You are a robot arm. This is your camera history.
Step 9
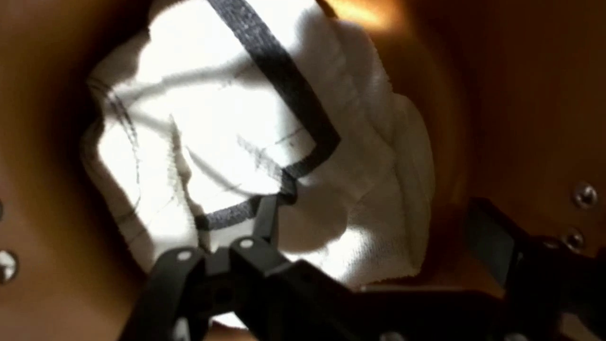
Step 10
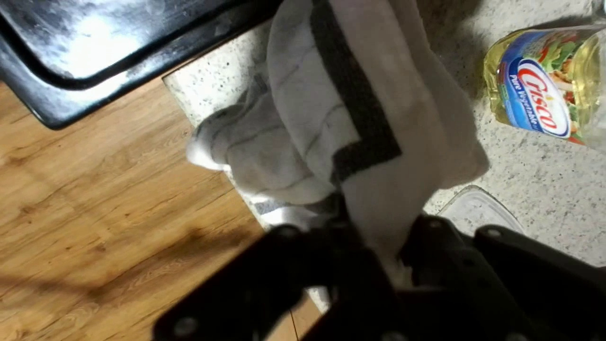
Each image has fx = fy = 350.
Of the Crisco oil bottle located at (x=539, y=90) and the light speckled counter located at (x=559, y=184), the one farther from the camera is the light speckled counter.
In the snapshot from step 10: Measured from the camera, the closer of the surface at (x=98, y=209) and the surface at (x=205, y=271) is the surface at (x=98, y=209).
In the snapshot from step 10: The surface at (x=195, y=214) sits 54.2 inches from the camera.
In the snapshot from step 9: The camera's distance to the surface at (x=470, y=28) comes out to 7.2 inches.
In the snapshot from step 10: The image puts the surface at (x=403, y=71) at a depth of 5.2 inches.
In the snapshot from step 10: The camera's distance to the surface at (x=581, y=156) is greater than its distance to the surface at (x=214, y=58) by 6.1 inches.
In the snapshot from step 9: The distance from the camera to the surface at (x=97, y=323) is 5.9 inches.
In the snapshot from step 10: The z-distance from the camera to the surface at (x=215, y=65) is 13.0 inches.
